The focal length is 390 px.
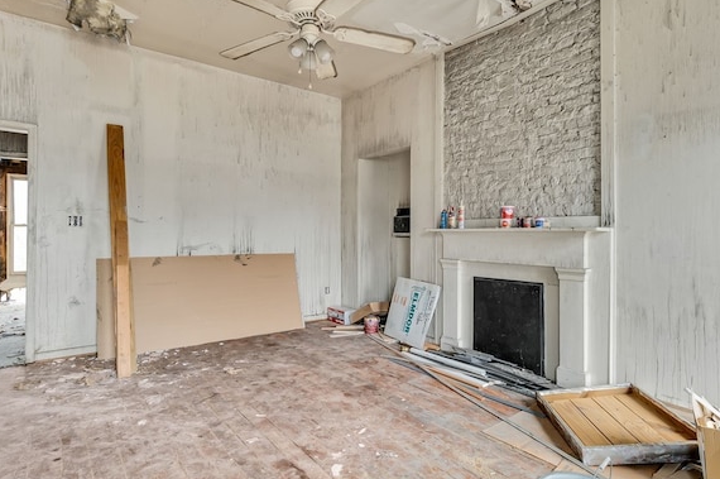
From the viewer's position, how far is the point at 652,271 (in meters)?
2.73

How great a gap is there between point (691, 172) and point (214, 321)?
4599mm

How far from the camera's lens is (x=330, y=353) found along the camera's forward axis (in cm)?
412

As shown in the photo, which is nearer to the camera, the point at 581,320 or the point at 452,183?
the point at 581,320

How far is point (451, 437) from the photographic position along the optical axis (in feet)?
7.97

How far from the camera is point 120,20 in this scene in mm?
3622

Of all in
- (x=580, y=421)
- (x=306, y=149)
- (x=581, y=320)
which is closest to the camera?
(x=580, y=421)

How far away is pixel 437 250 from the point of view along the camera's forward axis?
4.43m

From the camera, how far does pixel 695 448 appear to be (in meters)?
2.06

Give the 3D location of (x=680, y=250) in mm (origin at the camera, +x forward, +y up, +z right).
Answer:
(2602, -76, 2158)

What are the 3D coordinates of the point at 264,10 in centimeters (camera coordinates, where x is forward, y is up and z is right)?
(209, 122, -51)

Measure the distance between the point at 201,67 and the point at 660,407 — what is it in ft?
17.8

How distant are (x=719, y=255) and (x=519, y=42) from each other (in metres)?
2.35

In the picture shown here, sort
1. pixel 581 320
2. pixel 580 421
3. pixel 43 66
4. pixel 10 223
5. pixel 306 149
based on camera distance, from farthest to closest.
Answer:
pixel 10 223, pixel 306 149, pixel 43 66, pixel 581 320, pixel 580 421

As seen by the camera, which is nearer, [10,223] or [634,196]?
[634,196]

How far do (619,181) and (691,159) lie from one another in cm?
43

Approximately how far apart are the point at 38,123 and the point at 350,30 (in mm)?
3470

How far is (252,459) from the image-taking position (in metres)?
2.22

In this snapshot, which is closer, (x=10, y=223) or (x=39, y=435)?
(x=39, y=435)

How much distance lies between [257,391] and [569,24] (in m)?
3.89

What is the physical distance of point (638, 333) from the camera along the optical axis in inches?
111

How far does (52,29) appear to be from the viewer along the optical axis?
3.91 meters

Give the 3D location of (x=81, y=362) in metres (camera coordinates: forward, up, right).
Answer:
(3.89, -1.18, -2.69)
